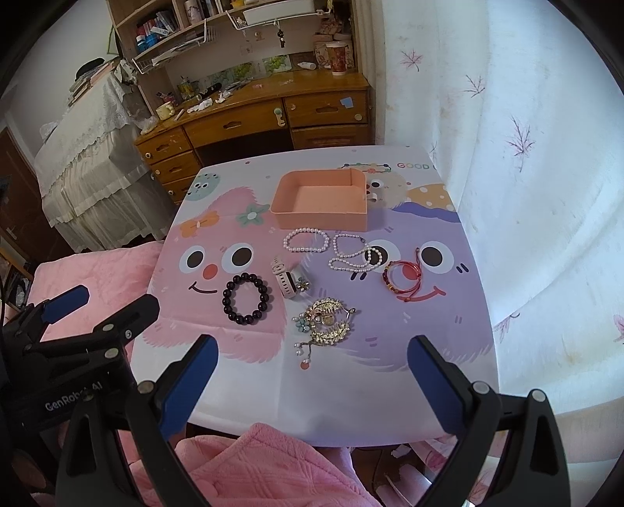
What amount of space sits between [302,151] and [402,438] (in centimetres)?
67.0

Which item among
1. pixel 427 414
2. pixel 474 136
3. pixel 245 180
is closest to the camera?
pixel 427 414

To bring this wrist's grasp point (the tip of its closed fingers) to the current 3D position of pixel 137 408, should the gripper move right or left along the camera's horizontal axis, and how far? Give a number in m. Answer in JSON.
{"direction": "left", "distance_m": 0.060}

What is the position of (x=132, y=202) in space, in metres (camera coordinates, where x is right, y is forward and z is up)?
(-1.082, 1.095, 0.400)

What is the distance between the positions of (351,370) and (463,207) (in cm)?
35.9

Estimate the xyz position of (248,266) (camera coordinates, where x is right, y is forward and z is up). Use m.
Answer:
(-0.119, 0.428, 0.004)

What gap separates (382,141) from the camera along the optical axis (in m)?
0.743

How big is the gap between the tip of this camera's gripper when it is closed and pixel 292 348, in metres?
0.230

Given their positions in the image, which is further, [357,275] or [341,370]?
[357,275]

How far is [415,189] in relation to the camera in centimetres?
47.0

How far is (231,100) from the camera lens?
80.8cm

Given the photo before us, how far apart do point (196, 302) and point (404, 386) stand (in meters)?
0.377

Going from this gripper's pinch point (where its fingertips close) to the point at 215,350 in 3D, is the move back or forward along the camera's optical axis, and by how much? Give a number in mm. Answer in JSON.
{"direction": "back", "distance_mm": 21}

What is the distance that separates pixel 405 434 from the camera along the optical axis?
0.828 ft

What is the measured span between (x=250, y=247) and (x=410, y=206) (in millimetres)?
328

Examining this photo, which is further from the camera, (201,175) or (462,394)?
(201,175)

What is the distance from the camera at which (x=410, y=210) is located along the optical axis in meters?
0.442

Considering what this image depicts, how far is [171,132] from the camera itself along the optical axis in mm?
861

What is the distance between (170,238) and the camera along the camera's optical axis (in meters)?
0.506

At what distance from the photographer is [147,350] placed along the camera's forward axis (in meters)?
0.367

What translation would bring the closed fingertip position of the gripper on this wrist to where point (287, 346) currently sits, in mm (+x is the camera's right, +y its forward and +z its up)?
(-39, 215, -80)

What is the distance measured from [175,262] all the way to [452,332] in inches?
21.72

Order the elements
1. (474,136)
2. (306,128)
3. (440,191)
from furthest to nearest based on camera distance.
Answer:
(306,128)
(440,191)
(474,136)

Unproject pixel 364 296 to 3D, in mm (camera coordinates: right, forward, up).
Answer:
(81, 367, -43)

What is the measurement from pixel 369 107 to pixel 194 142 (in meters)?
0.819

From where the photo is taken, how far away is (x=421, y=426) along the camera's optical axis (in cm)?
25.3

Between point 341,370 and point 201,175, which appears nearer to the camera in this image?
point 341,370
